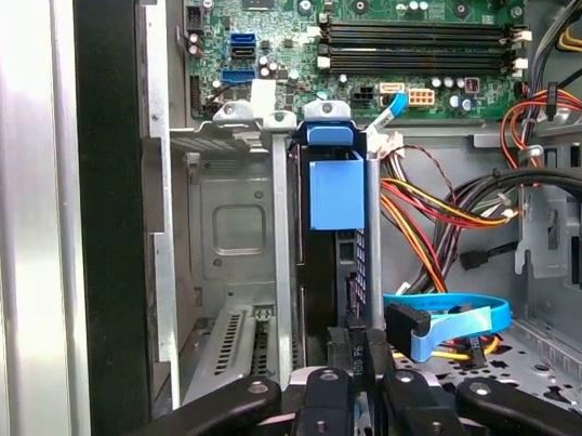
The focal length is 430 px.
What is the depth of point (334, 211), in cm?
16.1
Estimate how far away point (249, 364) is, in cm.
21.1
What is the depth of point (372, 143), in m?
0.250
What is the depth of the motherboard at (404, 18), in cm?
30.7
